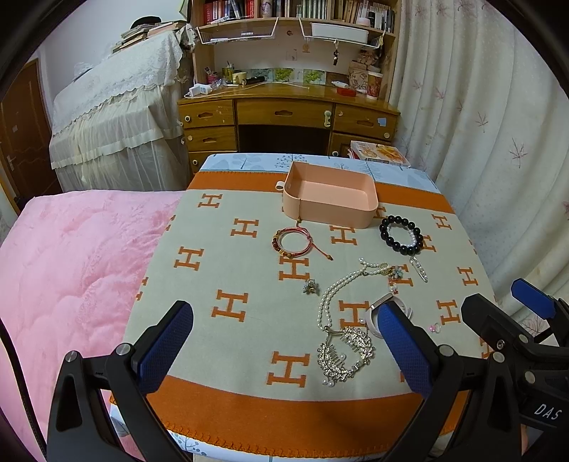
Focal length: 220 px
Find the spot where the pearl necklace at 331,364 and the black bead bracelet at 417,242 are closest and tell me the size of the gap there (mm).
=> 37
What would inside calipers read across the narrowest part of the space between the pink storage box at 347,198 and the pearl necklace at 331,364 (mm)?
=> 69
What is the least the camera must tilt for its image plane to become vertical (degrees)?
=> 47
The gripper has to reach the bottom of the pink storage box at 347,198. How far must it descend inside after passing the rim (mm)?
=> 45
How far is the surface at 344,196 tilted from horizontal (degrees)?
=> 1
